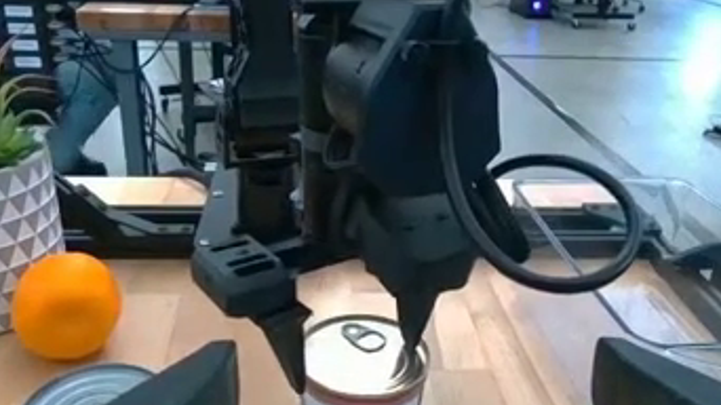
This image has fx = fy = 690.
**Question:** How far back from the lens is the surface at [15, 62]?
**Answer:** The camera is 1.843 metres from the surface at [15, 62].

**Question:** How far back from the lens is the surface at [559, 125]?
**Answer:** The camera is 3.581 metres from the surface at [559, 125].

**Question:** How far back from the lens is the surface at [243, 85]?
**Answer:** The camera is 0.543 metres from the surface at [243, 85].

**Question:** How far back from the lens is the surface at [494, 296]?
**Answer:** The camera is 0.589 metres from the surface at [494, 296].

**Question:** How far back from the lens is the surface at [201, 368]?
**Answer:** The camera is 0.092 metres from the surface at [201, 368].

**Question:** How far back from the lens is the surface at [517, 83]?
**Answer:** The camera is 4.247 metres from the surface at [517, 83].

